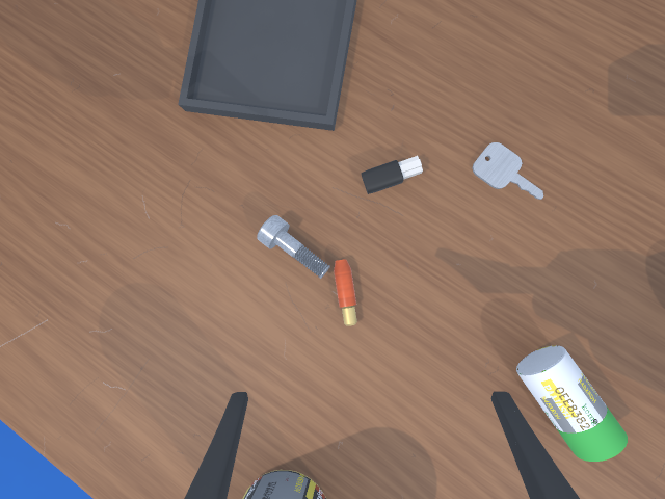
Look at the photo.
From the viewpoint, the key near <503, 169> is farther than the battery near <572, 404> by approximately 41mm.
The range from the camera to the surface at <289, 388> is 266mm.
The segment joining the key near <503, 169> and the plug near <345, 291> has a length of 142mm.
